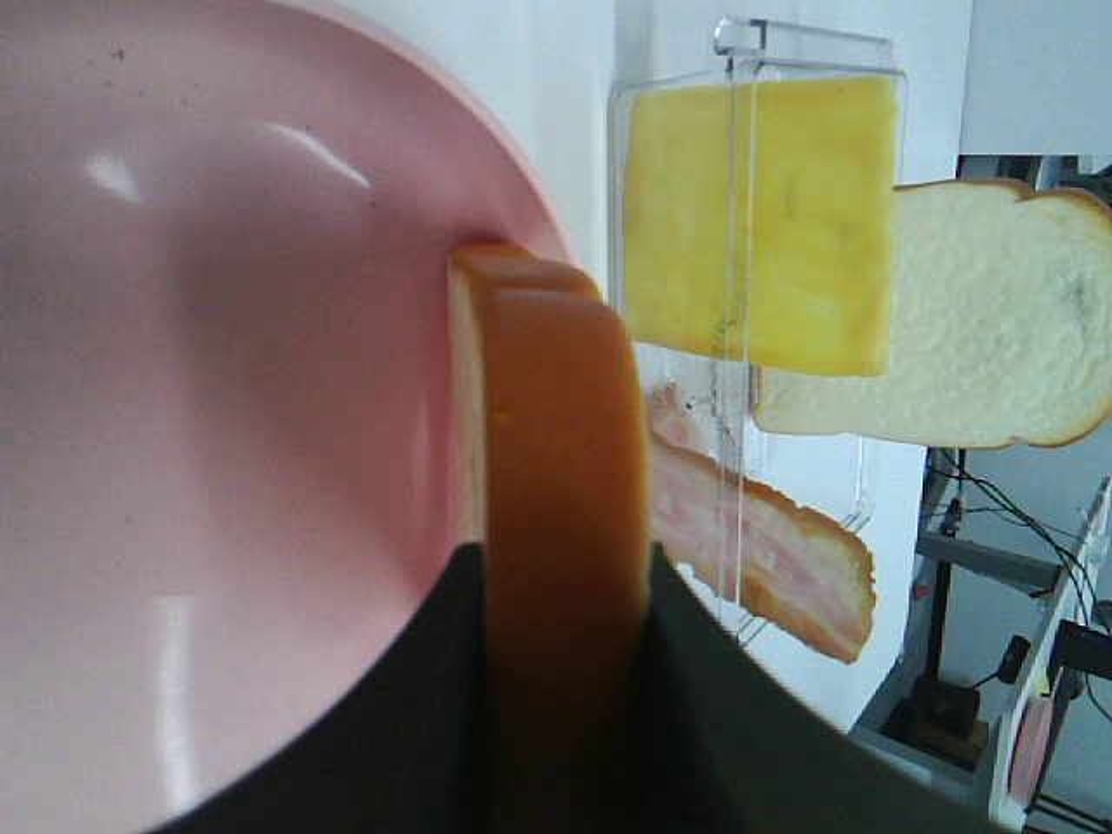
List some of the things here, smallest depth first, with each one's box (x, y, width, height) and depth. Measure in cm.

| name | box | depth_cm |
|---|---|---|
| pink plate | [0, 0, 568, 832] | 16.9 |
| yellow cheese slice | [624, 76, 273, 299] | 23.7 |
| ham slice | [648, 389, 228, 273] | 26.2 |
| clear plastic holder | [608, 17, 299, 624] | 26.8 |
| pink plate | [1008, 695, 47, 113] | 165.6 |

